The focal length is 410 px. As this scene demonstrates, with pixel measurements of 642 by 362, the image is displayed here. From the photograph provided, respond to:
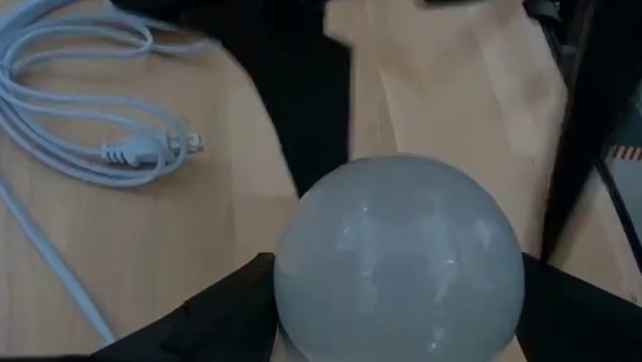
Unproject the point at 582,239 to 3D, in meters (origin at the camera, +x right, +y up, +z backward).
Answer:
(0.242, -0.053, -0.354)

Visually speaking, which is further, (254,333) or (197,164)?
(197,164)

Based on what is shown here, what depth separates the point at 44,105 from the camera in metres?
0.248

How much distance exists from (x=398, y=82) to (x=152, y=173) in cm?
21.7

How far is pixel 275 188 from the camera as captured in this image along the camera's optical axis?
10.75 inches

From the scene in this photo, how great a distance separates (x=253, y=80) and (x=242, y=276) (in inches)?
2.33

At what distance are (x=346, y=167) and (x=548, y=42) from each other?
0.498 m

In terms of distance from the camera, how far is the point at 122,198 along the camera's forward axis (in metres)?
0.239

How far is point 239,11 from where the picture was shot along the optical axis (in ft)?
0.362

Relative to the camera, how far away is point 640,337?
5.8 centimetres

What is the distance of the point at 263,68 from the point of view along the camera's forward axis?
0.385 feet

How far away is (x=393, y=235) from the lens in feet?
0.261

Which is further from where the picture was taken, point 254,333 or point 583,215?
point 583,215

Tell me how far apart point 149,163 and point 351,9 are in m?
0.234

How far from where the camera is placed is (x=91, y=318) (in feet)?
0.679

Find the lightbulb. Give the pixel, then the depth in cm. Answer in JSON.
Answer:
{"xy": [399, 270], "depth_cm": 7.7}

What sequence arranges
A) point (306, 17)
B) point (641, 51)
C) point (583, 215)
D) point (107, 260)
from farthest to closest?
point (583, 215), point (107, 260), point (306, 17), point (641, 51)

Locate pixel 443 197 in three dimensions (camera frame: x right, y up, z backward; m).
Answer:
(0.026, -0.004, -0.086)
